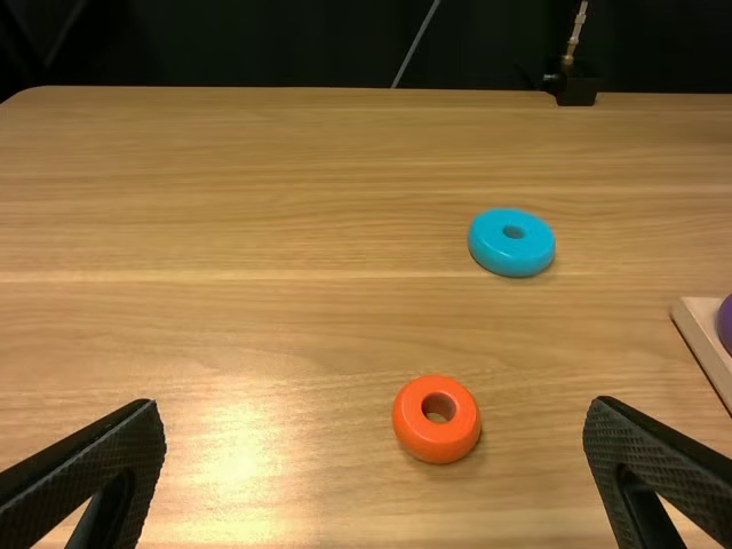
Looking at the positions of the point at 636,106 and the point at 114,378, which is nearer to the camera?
the point at 114,378

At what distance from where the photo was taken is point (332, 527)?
0.632ft

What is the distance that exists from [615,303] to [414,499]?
0.192m

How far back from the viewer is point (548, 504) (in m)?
0.201

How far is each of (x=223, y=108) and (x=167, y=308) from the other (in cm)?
31.8

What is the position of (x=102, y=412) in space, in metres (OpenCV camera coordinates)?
(-0.139, 0.073, 0.231)

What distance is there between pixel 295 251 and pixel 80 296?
0.144 metres

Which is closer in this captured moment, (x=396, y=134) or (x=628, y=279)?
(x=628, y=279)

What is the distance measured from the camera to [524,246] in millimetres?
311

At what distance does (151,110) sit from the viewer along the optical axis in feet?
1.673

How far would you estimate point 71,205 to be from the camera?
1.206 ft

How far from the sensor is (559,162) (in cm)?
44.1

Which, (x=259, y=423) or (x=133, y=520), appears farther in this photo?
(x=259, y=423)

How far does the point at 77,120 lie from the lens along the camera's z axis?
0.485 metres

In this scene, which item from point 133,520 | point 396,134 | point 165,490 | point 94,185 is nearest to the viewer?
point 133,520

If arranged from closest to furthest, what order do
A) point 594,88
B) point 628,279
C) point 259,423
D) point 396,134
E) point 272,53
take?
point 259,423 < point 628,279 < point 396,134 < point 594,88 < point 272,53

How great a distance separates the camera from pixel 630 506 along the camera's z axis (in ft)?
0.225

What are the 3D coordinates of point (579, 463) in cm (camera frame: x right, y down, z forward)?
(10.2, 9.3, 21.6)

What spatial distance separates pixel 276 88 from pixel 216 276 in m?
0.352

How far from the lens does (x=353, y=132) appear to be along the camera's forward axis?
480 millimetres

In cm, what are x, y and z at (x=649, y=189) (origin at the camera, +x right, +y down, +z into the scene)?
(25.7, -7.6, 40.8)

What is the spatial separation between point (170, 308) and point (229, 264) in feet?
0.168

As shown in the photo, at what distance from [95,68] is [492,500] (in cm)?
67.7
